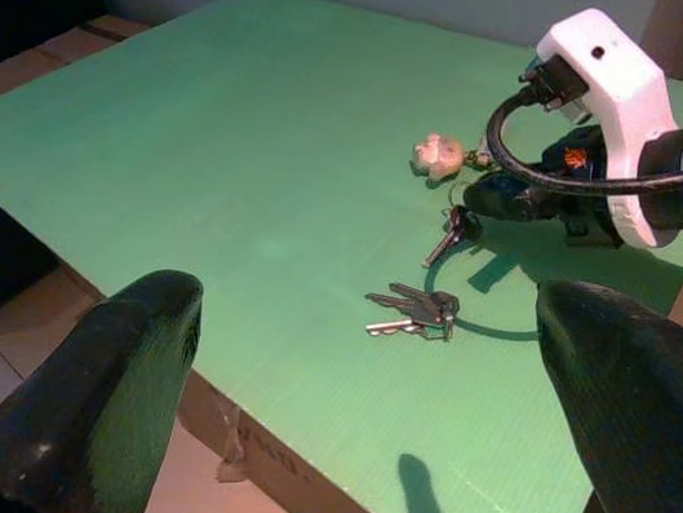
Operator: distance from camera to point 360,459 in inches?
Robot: 9.9 inches
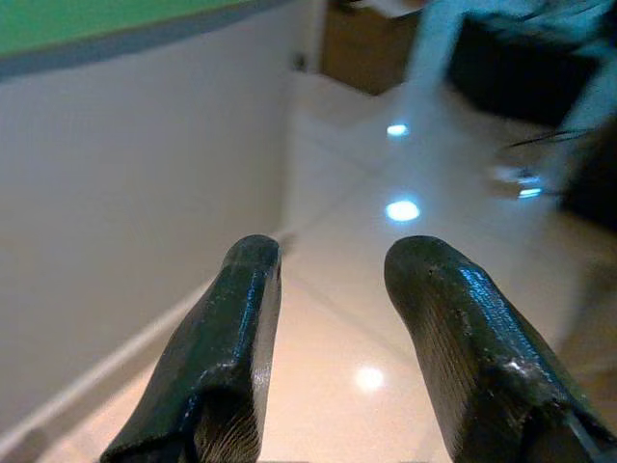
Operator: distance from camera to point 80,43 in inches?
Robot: 16.1 inches
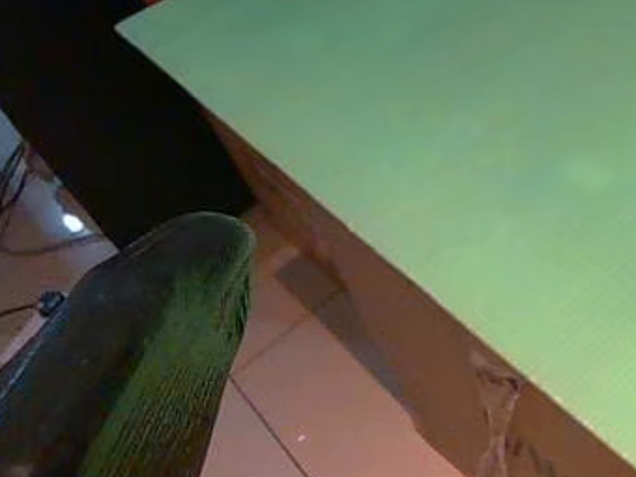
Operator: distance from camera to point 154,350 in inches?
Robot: 2.9 inches
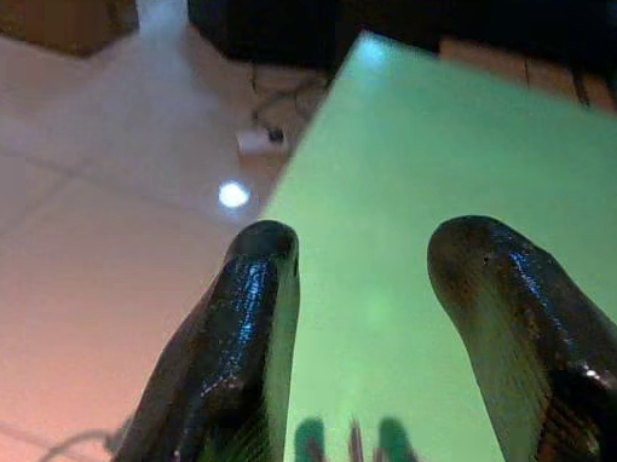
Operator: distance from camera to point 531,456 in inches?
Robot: 2.7 inches
